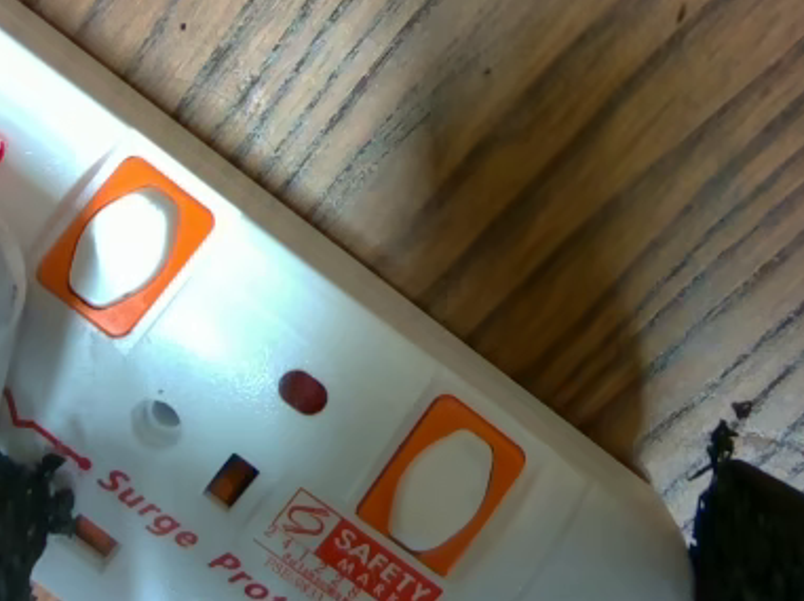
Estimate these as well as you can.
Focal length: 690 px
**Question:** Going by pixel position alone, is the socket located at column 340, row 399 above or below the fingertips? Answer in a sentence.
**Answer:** In the picture, the socket located at column 340, row 399 is above the fingertips.

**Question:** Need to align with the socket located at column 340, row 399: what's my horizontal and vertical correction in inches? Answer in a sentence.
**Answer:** I'd say 0.2 inches to the left and 0.5 inches up.

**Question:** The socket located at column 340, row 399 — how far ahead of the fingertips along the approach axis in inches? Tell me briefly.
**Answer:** Something like 0.2 inches.

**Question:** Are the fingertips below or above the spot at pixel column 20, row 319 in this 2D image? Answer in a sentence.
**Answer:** In the 2D image, the fingertips are below the spot at pixel column 20, row 319.

